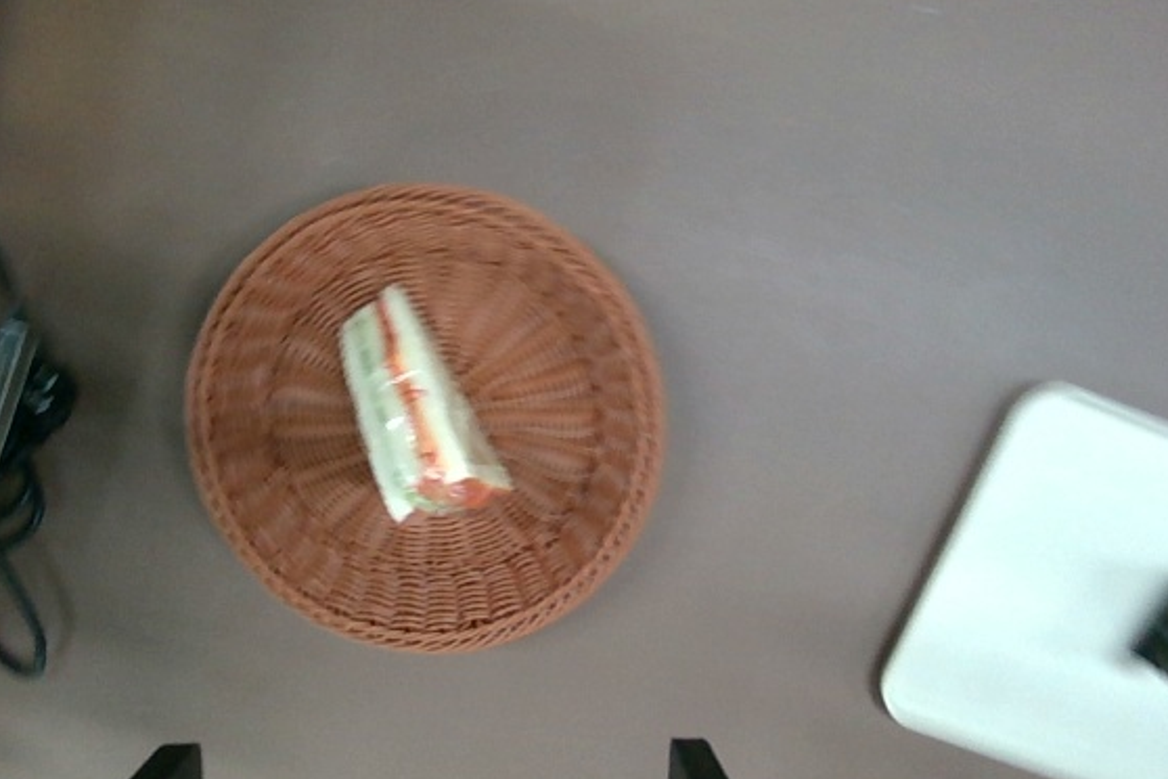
The breadth of the basket is about 290 mm.
Measured point to point, the basket at (566, 524) and the sandwich at (417, 407) are 149 mm apart.
